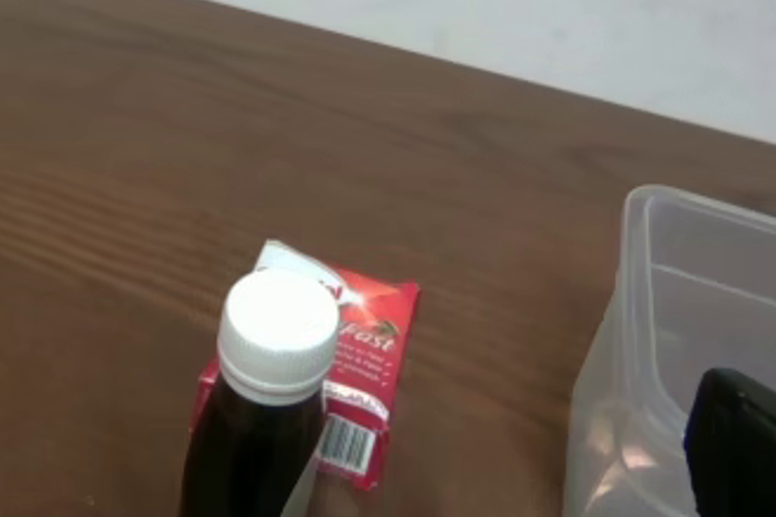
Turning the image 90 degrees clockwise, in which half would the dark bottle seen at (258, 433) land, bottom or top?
Top.
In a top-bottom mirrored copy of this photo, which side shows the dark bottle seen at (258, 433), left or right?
Left.
